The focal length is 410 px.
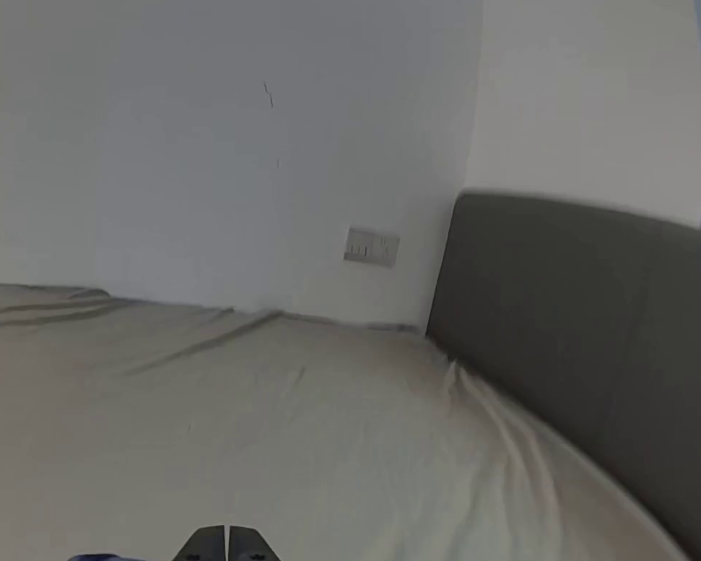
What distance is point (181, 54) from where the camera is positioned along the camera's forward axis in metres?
1.007

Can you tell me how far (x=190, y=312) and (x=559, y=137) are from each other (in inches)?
44.18

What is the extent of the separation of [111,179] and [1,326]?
0.523 m

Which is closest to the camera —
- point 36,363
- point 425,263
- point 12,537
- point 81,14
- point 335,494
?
point 12,537

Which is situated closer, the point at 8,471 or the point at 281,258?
the point at 8,471

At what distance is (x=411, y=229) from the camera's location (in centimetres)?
135.8

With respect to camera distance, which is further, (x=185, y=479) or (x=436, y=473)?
(x=436, y=473)

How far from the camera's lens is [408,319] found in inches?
55.91

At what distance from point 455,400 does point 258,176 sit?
79.7 cm

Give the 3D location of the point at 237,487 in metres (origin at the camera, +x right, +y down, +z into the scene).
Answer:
(-0.129, 0.249, 0.436)

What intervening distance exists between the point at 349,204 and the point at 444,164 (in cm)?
37.0

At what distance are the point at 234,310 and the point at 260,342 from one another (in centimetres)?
25.3

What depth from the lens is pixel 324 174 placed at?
48.17 inches

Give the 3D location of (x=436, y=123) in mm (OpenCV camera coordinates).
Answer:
(303, -518, 1320)

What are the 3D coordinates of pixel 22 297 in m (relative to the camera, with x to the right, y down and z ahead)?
(-0.853, 0.014, 0.841)

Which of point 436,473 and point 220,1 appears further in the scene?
point 220,1

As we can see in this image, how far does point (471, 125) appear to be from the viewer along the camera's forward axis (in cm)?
136.4

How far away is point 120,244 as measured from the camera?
41.02 inches

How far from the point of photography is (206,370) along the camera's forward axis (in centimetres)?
73.9

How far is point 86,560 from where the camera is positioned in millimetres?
232

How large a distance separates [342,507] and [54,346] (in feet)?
2.095

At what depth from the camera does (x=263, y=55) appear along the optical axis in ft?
3.585

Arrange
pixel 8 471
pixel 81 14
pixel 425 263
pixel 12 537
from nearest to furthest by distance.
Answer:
pixel 12 537 → pixel 8 471 → pixel 81 14 → pixel 425 263
